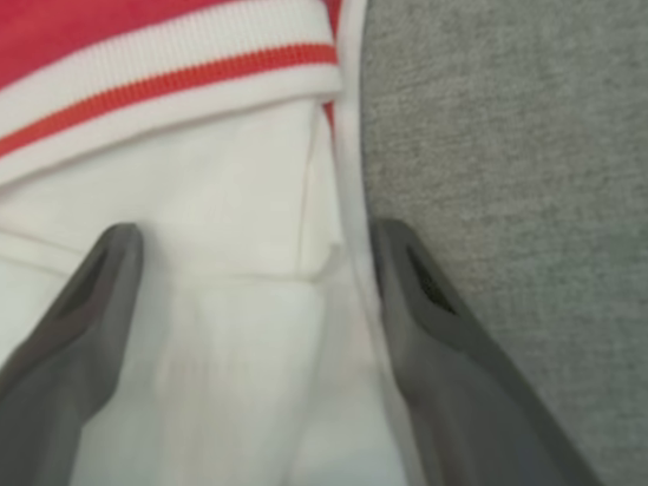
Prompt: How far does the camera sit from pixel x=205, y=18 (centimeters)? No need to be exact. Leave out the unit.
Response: 9

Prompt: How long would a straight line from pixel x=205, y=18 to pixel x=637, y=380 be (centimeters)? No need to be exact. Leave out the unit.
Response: 9

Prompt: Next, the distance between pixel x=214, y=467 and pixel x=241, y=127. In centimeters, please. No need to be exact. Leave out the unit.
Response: 5

